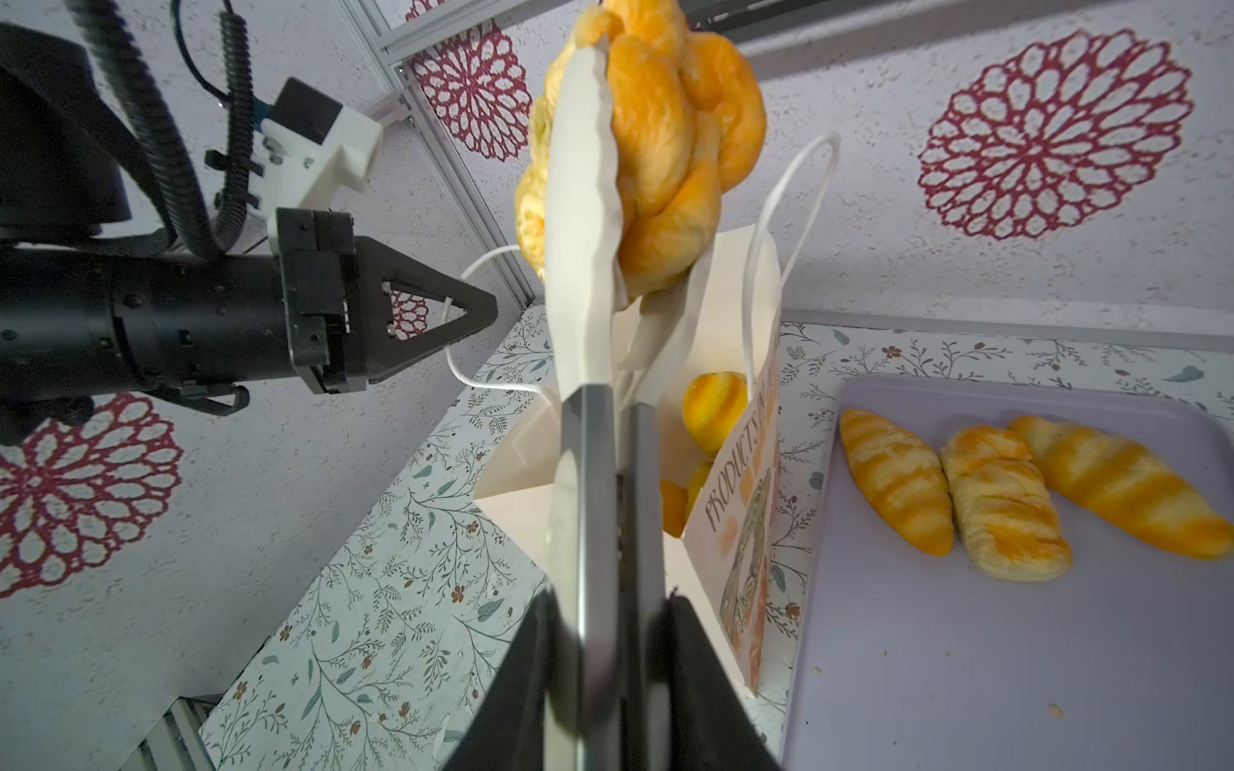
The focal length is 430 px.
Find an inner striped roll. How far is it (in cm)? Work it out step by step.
Location: (894, 480)
Edges: (872, 506), (931, 447)
Span in the image = √((931 − 872)² + (506 − 447)²) = 83 px
Actual span ≈ 6.8 cm
Distance = focal length × actual span ÷ span in the image = 430 × 6.8 ÷ 83 = 35.2 cm
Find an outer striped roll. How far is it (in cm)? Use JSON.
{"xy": [1123, 488], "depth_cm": 31.5}
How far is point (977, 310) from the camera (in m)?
0.497
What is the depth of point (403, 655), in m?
0.468
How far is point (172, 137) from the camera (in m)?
0.129
